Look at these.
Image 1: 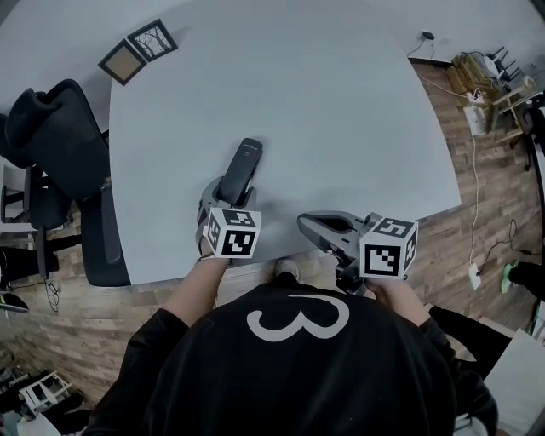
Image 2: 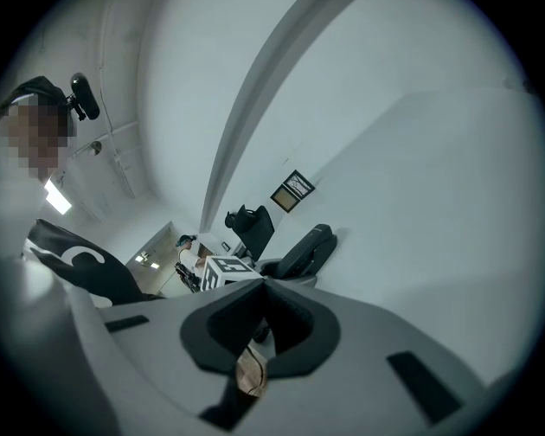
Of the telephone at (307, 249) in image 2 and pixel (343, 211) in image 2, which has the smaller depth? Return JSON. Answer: {"estimate": "telephone at (307, 249) in image 2"}
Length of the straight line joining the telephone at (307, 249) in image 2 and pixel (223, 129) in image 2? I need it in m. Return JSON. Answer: {"estimate_m": 0.957}
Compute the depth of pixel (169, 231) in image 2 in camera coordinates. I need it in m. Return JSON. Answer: {"estimate_m": 2.623}
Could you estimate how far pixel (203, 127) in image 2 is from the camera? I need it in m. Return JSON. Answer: {"estimate_m": 0.827}
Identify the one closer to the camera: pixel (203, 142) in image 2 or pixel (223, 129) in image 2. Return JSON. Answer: {"estimate": "pixel (223, 129) in image 2"}
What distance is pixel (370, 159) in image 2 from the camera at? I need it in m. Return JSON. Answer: {"estimate_m": 0.344}
